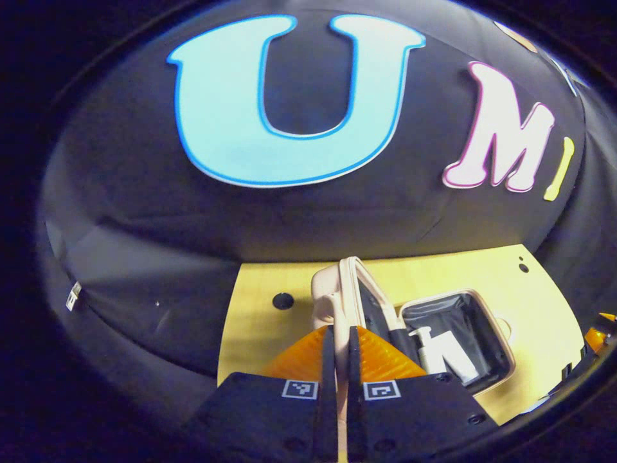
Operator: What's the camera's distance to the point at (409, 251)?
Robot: About 18.9 inches
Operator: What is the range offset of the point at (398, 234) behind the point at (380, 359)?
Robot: About 12.7 inches
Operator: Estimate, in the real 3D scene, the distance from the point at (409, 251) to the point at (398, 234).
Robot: About 4.3 inches
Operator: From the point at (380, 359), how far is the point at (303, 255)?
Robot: About 16.7 inches
